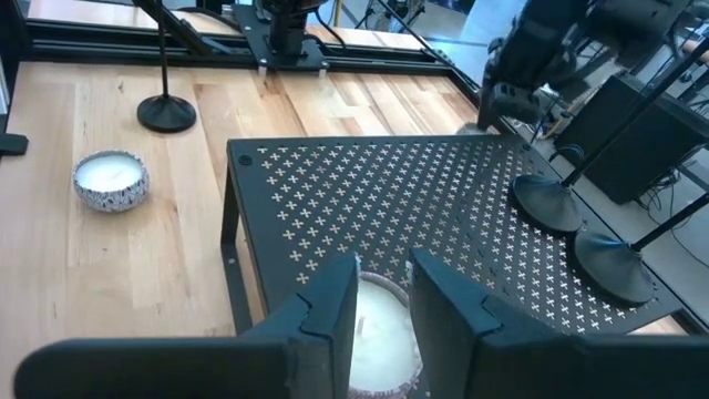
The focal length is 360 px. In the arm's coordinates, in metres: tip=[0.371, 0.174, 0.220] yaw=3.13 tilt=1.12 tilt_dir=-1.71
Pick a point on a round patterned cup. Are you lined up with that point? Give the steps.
Round patterned cup: at (382, 334)
Where the gripper would land if lowered vertically: below the picture
Gap right in the picture ≈ 0.023 m
Gap up in the picture ≈ 0.009 m
Picture right, in the arm's axes = (cos(yaw), sin(yaw)) = (cos(3.13), sin(3.13)) = (-1.000, 0.012)
Picture up, in the arm's axes = (-sin(yaw), cos(yaw)) = (-0.012, -1.000)
Move = gap right * picture right + gap up * picture up = 0.023 * (-1.000, 0.012) + 0.009 * (-0.012, -1.000) = (-0.023, -0.009) m
New position = tip + move = (0.371, 0.174) + (-0.023, -0.009) = (0.348, 0.165) m
Distance to move = sqrt((-0.023)^2 + (-0.009)^2) = 0.025 m
Lined up (within 0.02 m)? 0.025 >= 0.02, so no
